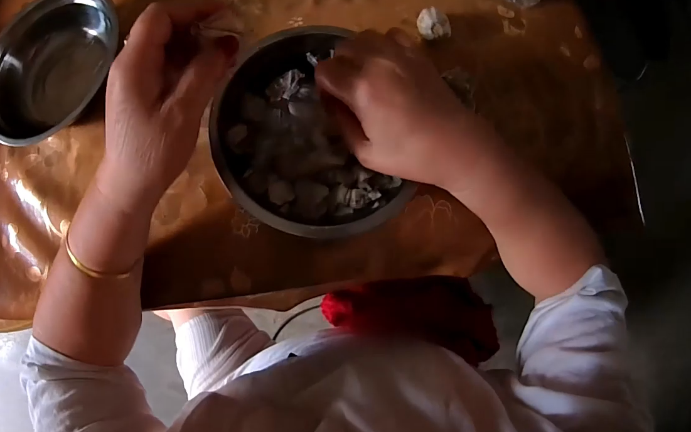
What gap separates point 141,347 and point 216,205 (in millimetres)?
905

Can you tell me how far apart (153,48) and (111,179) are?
0.262 ft

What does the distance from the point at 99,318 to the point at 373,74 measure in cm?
25.9

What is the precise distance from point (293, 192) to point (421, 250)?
0.12m

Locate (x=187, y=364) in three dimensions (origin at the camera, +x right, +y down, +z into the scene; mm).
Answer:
(-235, 232, 528)

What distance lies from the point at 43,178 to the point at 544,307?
0.50 metres

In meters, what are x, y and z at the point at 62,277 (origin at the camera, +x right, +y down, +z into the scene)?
(-0.199, 0.046, 0.219)

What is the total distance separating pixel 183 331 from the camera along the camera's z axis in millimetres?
554

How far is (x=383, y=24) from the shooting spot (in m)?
0.35

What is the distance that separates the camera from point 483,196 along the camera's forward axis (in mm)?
265

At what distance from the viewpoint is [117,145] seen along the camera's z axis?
184 millimetres

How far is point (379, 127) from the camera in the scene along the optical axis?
0.24m

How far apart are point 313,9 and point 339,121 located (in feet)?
0.50

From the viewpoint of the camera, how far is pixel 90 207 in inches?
8.06

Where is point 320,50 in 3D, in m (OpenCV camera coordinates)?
(-0.018, -0.142, 0.310)

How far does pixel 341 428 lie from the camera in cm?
25.2

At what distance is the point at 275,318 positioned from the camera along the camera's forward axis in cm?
103.9

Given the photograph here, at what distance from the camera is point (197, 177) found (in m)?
0.32
